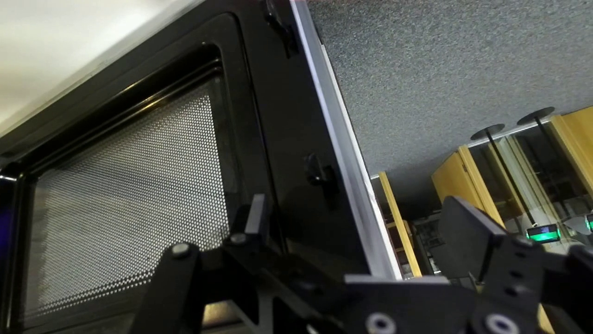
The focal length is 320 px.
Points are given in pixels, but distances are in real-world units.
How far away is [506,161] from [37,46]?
4.64 m

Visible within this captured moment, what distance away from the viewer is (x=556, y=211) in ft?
12.43

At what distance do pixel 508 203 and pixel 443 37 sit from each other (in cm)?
325.2

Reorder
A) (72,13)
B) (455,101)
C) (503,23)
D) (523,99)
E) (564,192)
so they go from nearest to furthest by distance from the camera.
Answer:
(72,13)
(503,23)
(455,101)
(523,99)
(564,192)

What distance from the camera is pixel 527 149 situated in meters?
3.86

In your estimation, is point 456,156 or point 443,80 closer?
point 443,80

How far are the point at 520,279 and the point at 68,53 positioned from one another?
1.069 feet

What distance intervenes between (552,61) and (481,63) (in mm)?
686

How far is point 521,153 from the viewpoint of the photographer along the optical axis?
153.09 inches

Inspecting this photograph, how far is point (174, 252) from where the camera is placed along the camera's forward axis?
0.11 meters

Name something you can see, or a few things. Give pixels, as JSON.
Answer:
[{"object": "latch hook", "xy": [318, 170]}]

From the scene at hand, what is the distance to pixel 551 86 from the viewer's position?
2784 mm

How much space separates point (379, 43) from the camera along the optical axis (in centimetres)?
174.0

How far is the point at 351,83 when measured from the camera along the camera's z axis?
2.04 meters

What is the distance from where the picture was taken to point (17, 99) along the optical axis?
11.57 inches

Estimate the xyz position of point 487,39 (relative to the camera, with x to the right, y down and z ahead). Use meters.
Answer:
(1.187, -0.770, 1.928)

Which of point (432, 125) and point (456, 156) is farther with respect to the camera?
point (456, 156)

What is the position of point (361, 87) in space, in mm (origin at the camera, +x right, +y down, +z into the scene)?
(462, -526, 2112)
